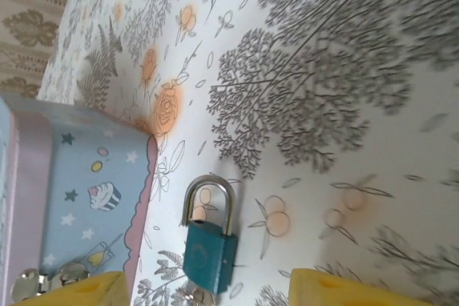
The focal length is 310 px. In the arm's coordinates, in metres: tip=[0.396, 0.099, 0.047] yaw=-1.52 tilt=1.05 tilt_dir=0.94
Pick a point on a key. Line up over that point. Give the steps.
Key: pixel (199, 300)
Where the gripper would land: (281, 270)
Error right in the picture: about -0.040 m
Error up in the picture: about -0.017 m
Picture right, in the arm's axes = (cos(yaw), sin(yaw)) = (cos(-1.52), sin(-1.52)) = (0.051, -0.999)
Picture up, in the arm's axes = (-sin(yaw), cos(yaw)) = (0.999, 0.051)
Move = error right * picture right + error up * picture up = -0.040 * (0.051, -0.999) + (-0.017) * (0.999, 0.051) = (-0.019, 0.039) m
New position = tip + move = (0.396, 0.099) + (-0.019, 0.039) = (0.377, 0.138) m
Distance to move = sqrt((-0.019)^2 + 0.039^2) = 0.043 m
Lined up before moving (within 0.02 m)? 0.043 >= 0.02, so no
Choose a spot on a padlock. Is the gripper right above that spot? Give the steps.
Padlock: pixel (211, 254)
Where the gripper would land: (281, 270)
Error right in the picture: about -0.029 m
Error up in the picture: about 0.004 m
Picture right, in the arm's axes = (cos(yaw), sin(yaw)) = (cos(-1.52), sin(-1.52)) = (0.051, -0.999)
Picture up, in the arm's axes = (-sin(yaw), cos(yaw)) = (0.999, 0.051)
Move = error right * picture right + error up * picture up = -0.029 * (0.051, -0.999) + 0.004 * (0.999, 0.051) = (0.003, 0.029) m
New position = tip + move = (0.396, 0.099) + (0.003, 0.029) = (0.399, 0.128) m
Distance to move = sqrt(0.003^2 + 0.029^2) = 0.029 m
Lined up (within 0.02 m)? 0.029 >= 0.02, so no
